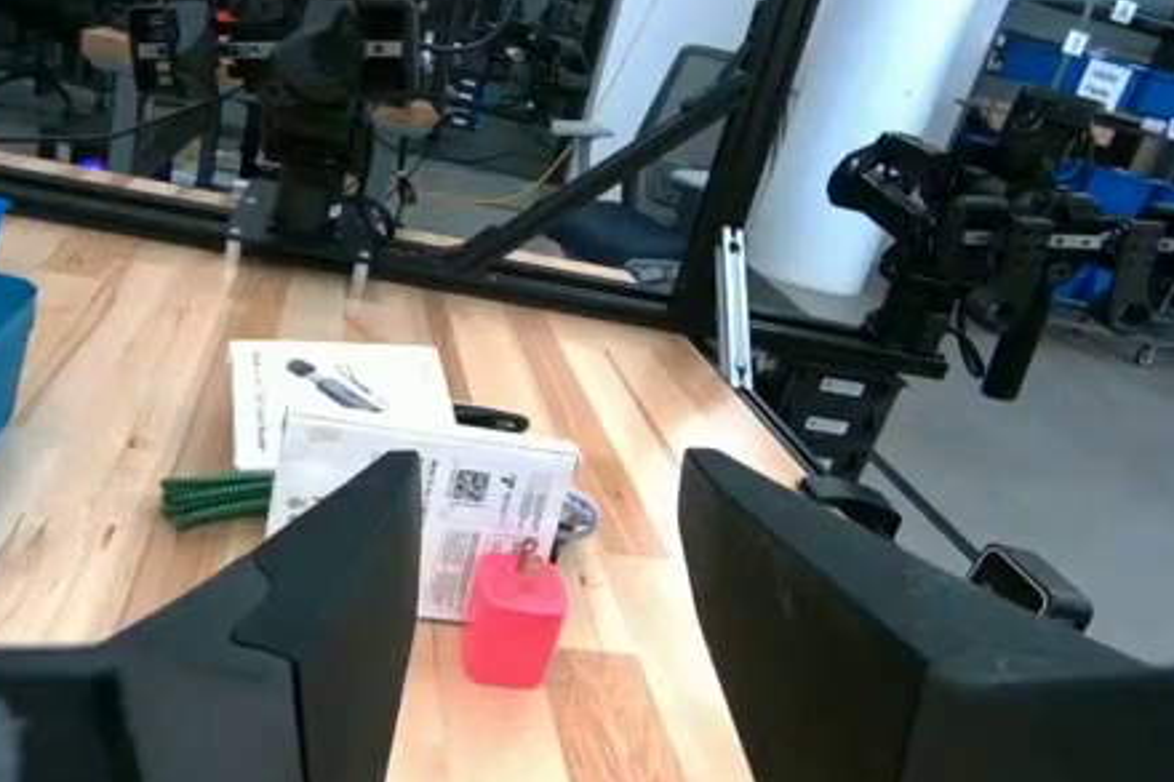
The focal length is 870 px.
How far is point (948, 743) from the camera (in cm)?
5.7
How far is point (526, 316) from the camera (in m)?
0.767
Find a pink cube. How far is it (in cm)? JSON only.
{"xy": [516, 612], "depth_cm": 31.9}
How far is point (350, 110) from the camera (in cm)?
69.4
